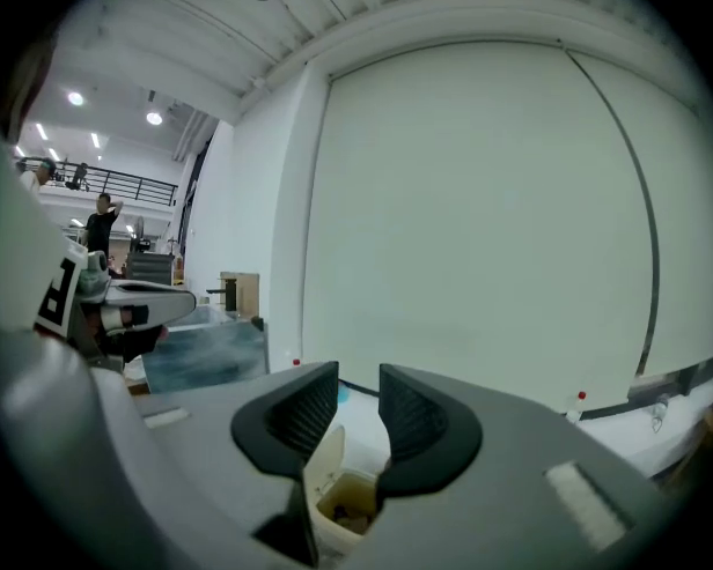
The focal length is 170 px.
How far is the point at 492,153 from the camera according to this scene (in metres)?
0.47

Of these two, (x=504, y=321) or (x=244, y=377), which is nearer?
(x=504, y=321)

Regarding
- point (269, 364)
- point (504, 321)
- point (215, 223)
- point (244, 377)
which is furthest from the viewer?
point (215, 223)

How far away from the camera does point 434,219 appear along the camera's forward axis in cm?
60.8

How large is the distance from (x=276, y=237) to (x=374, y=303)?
21.55 inches

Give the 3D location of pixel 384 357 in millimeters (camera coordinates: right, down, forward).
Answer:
(121, 315, 717)

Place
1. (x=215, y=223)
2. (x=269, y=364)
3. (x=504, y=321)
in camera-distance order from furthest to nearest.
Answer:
(x=215, y=223)
(x=269, y=364)
(x=504, y=321)

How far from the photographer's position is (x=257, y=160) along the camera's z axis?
903 millimetres

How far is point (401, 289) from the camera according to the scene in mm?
683

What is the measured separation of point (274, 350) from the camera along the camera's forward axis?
2.585 ft

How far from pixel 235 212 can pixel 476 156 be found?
1395 mm

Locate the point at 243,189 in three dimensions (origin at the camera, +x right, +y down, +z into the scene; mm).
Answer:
(-762, -640, 968)

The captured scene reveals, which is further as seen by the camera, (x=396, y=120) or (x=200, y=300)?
(x=200, y=300)

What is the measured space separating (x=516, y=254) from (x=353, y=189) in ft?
2.44

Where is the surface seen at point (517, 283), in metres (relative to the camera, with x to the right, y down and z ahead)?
(0.556, -0.001, 0.473)

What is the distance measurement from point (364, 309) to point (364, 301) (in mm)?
36

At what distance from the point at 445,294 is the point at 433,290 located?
45mm

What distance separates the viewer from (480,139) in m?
0.49

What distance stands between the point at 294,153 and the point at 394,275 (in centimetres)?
83.4

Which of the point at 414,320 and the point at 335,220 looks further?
the point at 335,220

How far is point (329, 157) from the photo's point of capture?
0.85 m

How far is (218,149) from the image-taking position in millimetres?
1507

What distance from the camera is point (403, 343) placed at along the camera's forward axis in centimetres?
67.9
